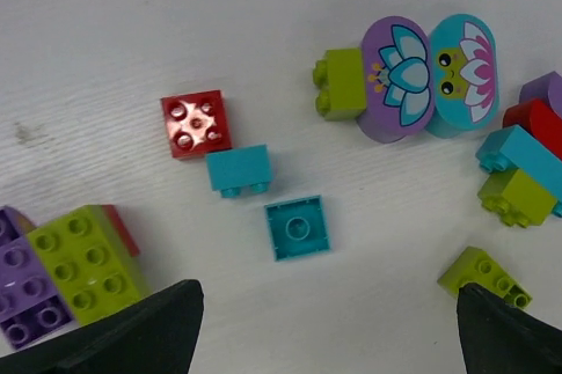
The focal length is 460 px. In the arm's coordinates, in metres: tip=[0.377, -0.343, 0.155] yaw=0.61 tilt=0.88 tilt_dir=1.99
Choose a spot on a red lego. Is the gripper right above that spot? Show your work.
Red lego: pixel (194, 116)
Going straight down, the gripper lands at: (287, 264)
Offset right in the image ≈ -0.051 m
Offset up in the image ≈ 0.079 m
Image right, in the arm's axes = (cos(yaw), sin(yaw)) = (cos(0.61), sin(0.61)) = (0.820, 0.573)
Image up, in the arm's axes = (-sin(yaw), cos(yaw)) = (-0.573, 0.820)
Move = offset right * image right + offset up * image up = -0.051 * (0.820, 0.573) + 0.079 * (-0.573, 0.820) = (-0.087, 0.036) m
Goal = tip + move = (0.377, -0.343) + (-0.087, 0.036) = (0.290, -0.307) m
Length of the move = sqrt((-0.087)^2 + 0.036^2) = 0.094 m
Lined up (within 0.02 m)? 0.094 >= 0.02, so no
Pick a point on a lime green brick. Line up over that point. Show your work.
Lime green brick: pixel (81, 250)
Going straight down, the gripper lands at: (287, 264)
Offset right in the image ≈ -0.102 m
Offset up in the image ≈ 0.010 m
Image right, in the arm's axes = (cos(yaw), sin(yaw)) = (cos(0.61), sin(0.61)) = (0.820, 0.573)
Image up, in the arm's axes = (-sin(yaw), cos(yaw)) = (-0.573, 0.820)
Move = offset right * image right + offset up * image up = -0.102 * (0.820, 0.573) + 0.010 * (-0.573, 0.820) = (-0.089, -0.050) m
Goal = tip + move = (0.377, -0.343) + (-0.089, -0.050) = (0.288, -0.393) m
Length of the move = sqrt((-0.089)^2 + (-0.050)^2) = 0.102 m
Lined up to begin with (within 0.02 m)? 0.102 >= 0.02, so no
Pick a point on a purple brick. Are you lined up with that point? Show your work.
Purple brick: pixel (48, 316)
Going straight down, the gripper lands at: (287, 264)
Offset right in the image ≈ -0.117 m
Offset up in the image ≈ -0.021 m
Image right, in the arm's axes = (cos(yaw), sin(yaw)) = (cos(0.61), sin(0.61)) = (0.820, 0.573)
Image up, in the arm's axes = (-sin(yaw), cos(yaw)) = (-0.573, 0.820)
Move = offset right * image right + offset up * image up = -0.117 * (0.820, 0.573) + (-0.021) * (-0.573, 0.820) = (-0.084, -0.084) m
Goal = tip + move = (0.377, -0.343) + (-0.084, -0.084) = (0.293, -0.427) m
Length of the move = sqrt((-0.084)^2 + (-0.084)^2) = 0.119 m
Lined up (within 0.02 m)? 0.119 >= 0.02, so no
